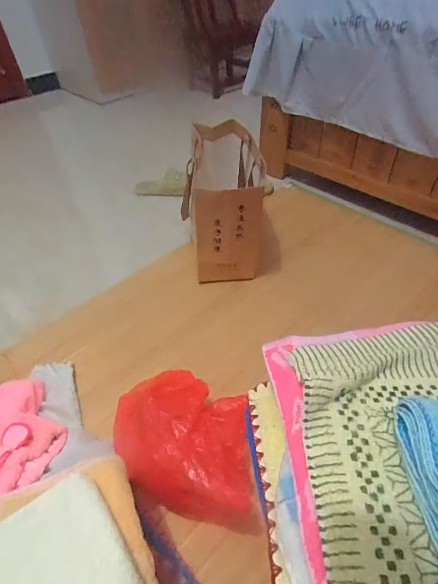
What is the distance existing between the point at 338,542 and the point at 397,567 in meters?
0.037

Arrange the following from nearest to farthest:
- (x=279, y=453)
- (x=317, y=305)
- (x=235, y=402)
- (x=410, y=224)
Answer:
(x=279, y=453)
(x=235, y=402)
(x=317, y=305)
(x=410, y=224)

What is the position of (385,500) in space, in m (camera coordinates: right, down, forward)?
(0.124, 0.155, 0.245)

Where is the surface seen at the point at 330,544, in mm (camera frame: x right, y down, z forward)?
(79, 180, 234)

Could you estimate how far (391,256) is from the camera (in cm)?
88.9

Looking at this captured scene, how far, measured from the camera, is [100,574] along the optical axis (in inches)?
12.67

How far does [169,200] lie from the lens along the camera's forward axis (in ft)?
3.746

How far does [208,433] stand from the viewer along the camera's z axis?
494 mm

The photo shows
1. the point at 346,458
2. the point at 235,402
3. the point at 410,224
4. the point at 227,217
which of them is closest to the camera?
the point at 346,458

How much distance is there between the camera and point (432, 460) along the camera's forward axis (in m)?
0.241

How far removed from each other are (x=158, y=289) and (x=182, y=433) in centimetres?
42.4

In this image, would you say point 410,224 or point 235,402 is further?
point 410,224

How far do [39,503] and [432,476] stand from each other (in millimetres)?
395

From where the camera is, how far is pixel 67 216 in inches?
47.43

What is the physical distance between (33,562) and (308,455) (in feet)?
0.979

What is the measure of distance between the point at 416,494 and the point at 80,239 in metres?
1.172

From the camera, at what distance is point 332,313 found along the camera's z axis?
84.5 cm

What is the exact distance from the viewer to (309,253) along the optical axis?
908 millimetres

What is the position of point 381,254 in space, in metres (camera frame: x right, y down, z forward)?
(0.444, -0.101, 0.898)

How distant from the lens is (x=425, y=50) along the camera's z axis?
24.75 inches

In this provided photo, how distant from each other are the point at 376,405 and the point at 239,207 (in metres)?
0.490

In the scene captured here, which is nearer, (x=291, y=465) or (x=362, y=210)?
(x=291, y=465)

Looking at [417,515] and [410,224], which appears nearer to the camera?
[417,515]
